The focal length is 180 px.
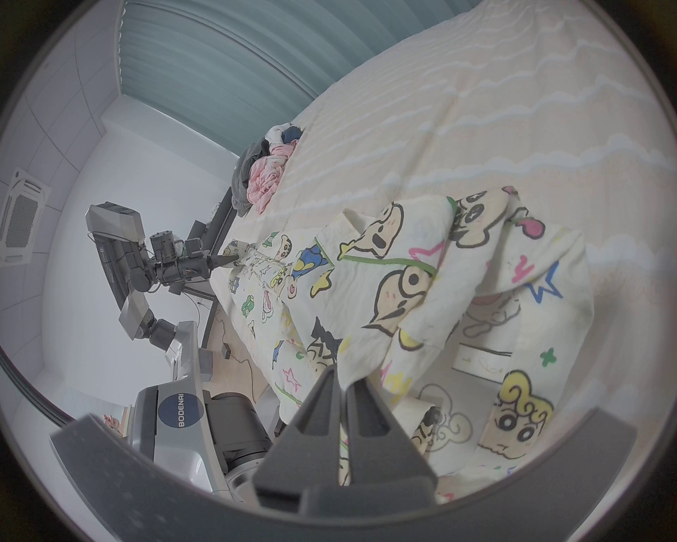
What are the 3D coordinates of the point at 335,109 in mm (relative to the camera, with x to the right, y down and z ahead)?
(-10, -553, 500)

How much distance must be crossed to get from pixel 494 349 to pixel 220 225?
2828 millimetres

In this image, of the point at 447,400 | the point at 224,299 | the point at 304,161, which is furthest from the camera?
the point at 224,299

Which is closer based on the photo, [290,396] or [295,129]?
[290,396]

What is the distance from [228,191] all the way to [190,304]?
5.598ft

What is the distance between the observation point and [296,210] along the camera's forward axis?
0.351 metres

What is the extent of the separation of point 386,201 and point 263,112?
2.121m

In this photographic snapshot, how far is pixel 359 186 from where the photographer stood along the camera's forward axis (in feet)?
0.753

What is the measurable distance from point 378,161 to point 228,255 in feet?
1.376

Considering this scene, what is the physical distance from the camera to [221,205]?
2199 mm

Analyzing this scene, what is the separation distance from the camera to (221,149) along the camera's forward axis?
2.008m

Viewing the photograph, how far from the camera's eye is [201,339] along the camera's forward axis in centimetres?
227.0

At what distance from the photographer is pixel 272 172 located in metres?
0.546

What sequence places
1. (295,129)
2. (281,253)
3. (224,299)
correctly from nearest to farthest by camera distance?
(281,253)
(224,299)
(295,129)

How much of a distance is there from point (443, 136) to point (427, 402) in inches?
9.50

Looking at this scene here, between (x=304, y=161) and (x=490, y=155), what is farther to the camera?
(x=304, y=161)

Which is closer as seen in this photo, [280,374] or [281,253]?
[280,374]

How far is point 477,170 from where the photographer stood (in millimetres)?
117

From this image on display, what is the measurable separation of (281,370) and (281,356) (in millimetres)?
15

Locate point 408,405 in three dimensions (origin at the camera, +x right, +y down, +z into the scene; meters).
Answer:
(0.045, 0.086, 0.097)

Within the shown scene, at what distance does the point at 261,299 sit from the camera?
288 millimetres

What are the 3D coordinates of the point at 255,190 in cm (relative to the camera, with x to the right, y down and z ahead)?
(-29.2, -28.7, 57.9)

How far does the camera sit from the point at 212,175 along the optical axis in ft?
6.679
